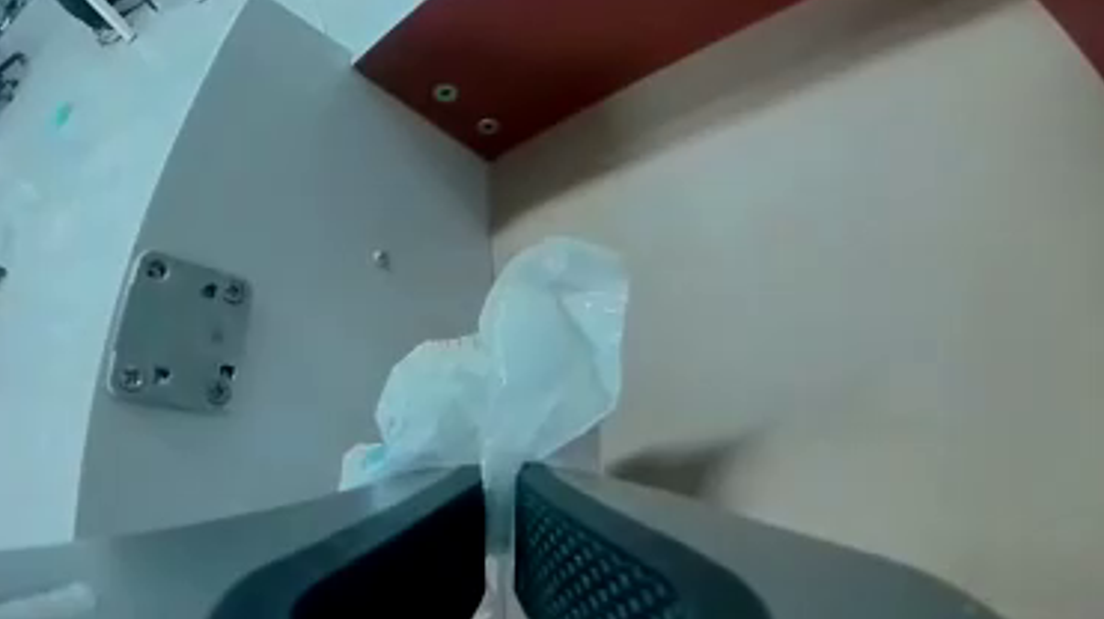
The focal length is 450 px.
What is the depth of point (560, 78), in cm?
20.0
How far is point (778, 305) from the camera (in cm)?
13.4
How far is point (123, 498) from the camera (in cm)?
8.1
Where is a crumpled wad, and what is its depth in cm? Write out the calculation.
Position in the image: (519, 349)
Edge pixels: (441, 340), (569, 443)
Apparent size = sqrt((569 - 441)**2 + (443 - 340)**2) = 164 px
Real size ~ 4.1 cm
Distance = focal length * real size / apparent size = 450 * 4.1 / 164 = 11.2 cm
